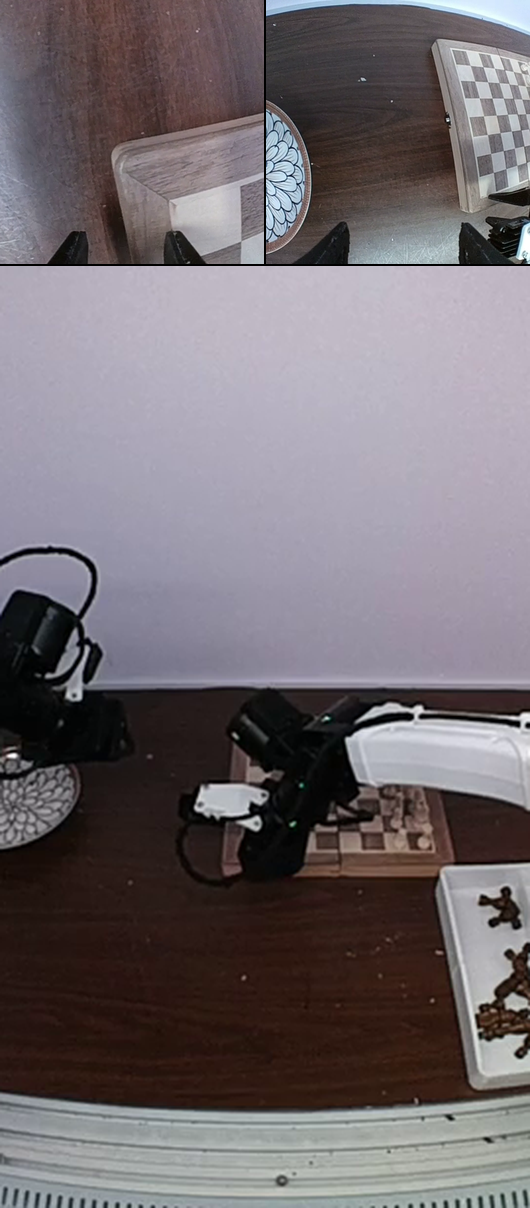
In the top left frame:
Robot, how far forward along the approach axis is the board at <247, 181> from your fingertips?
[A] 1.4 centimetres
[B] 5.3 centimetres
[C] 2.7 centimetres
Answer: [A]
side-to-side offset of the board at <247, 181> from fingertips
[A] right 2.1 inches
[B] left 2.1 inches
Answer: [A]
